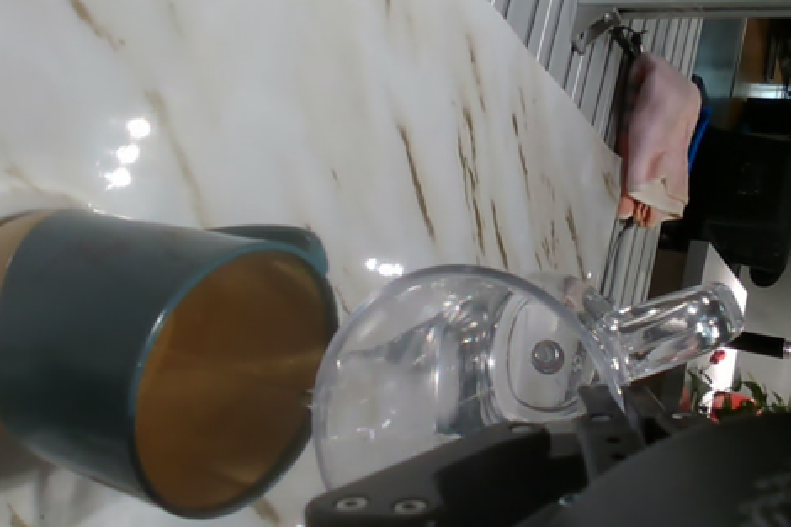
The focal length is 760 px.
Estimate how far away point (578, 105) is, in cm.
72.6
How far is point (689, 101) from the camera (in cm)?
90.9
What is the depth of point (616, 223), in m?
0.88
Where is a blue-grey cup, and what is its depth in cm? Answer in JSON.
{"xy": [133, 332], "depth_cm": 19.7}
